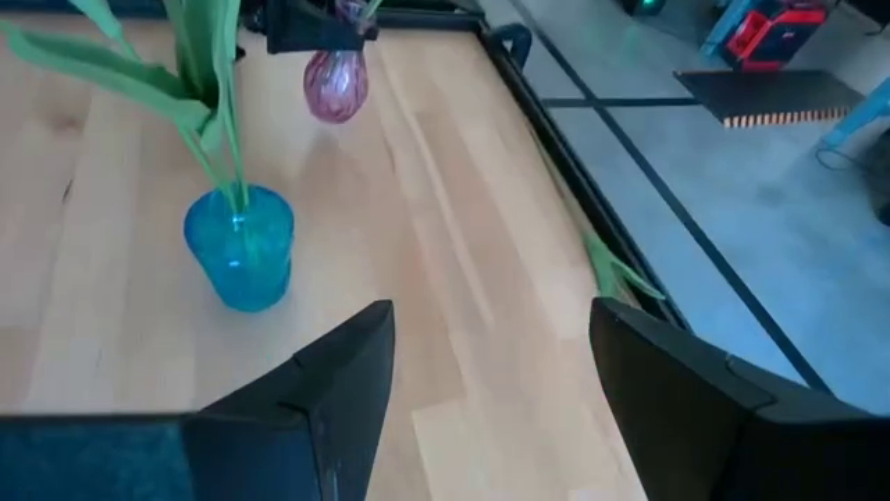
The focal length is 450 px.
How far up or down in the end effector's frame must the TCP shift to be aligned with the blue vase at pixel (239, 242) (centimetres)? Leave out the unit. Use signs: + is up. -4.2
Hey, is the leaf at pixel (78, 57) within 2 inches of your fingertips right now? no
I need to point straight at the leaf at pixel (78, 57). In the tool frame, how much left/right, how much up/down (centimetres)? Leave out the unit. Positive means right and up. -10.9, 6.2
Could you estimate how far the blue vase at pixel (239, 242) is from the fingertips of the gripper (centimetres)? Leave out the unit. 23.2
